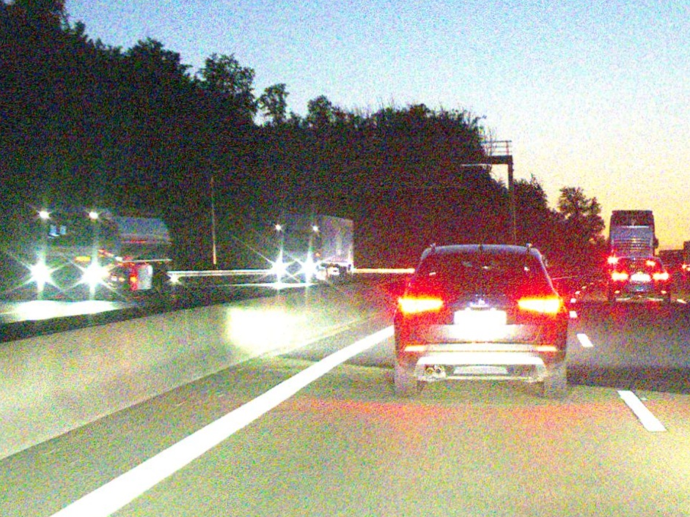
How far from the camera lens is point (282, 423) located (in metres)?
21.9

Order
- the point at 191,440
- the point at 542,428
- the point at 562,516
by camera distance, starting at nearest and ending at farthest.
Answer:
the point at 562,516
the point at 191,440
the point at 542,428

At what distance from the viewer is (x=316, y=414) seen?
76.0 feet

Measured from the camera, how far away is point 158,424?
21.5 m

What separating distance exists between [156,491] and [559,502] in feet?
8.36

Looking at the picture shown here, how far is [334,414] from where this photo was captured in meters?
23.2

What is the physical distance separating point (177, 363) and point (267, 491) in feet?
35.6

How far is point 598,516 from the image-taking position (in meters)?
14.6

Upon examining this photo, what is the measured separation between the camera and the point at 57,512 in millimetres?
14478

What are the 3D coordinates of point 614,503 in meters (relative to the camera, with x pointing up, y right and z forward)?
(-1.50, 1.65, 15.38)

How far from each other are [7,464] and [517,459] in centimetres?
377

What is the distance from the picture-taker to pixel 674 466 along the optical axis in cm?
1795

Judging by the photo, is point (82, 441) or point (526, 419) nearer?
point (82, 441)

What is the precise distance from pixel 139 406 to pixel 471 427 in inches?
127

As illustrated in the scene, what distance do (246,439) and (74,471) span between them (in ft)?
9.82

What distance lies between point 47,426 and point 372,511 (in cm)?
497

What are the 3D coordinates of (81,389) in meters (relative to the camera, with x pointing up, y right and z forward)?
(-1.09, -2.21, 21.22)

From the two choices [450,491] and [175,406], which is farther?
[175,406]

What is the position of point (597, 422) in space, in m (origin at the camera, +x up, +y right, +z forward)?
(-1.46, 2.25, 22.34)

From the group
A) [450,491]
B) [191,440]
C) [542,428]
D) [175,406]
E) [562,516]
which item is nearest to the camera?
[562,516]

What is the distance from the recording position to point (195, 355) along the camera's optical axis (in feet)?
92.3

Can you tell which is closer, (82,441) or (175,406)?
(82,441)

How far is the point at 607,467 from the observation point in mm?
17731
